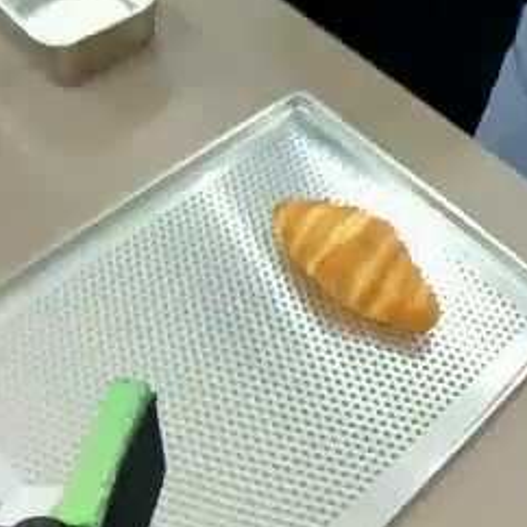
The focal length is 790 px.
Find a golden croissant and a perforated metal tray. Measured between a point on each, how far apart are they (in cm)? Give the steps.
Golden croissant: pixel (345, 249), depth ≈ 54.0 cm
Perforated metal tray: pixel (305, 423), depth ≈ 50.2 cm
Offset in the image plane ≈ 11.6 cm
Depth offset = 54.0 − 50.2 = 3.8 cm
Straight-line distance = √(offset in the image plane² + depth offset²) = √(11.6² + 3.8²) = 12.2 cm
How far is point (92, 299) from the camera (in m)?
0.534
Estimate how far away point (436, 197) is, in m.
0.628
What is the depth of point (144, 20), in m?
0.680
